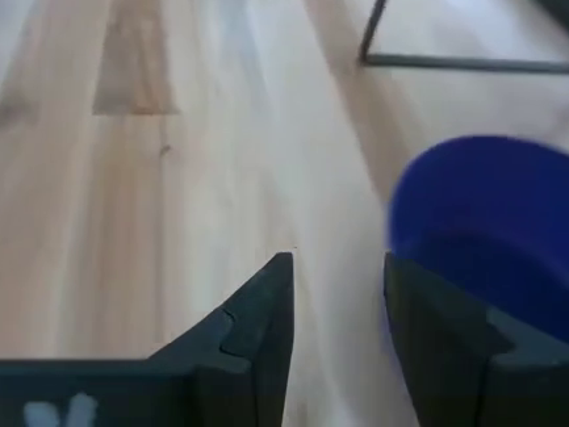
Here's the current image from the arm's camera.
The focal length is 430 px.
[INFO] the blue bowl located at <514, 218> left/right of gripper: Right
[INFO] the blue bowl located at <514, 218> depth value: 6 in
